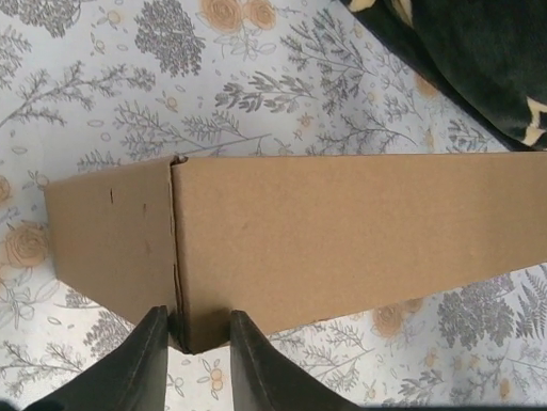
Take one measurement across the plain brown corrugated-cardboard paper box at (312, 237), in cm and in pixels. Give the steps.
Physical span: about 5.8 cm
Edges: (311, 157), (314, 320)
Span in pixels = sqrt((314 - 311)^2 + (320 - 157)^2) = 163 px
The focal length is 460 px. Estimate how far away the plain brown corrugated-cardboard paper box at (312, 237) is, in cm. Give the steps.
Distance = focal length * physical span / span in pixels = 460 * 5.8 / 163 = 16.4 cm
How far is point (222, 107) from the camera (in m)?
0.371
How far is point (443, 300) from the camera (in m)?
0.488
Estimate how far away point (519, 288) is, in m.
0.562
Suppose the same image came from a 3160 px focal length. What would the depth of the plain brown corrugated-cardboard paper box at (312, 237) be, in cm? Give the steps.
Distance = focal length * physical span / span in pixels = 3160 * 5.8 / 163 = 112.4 cm
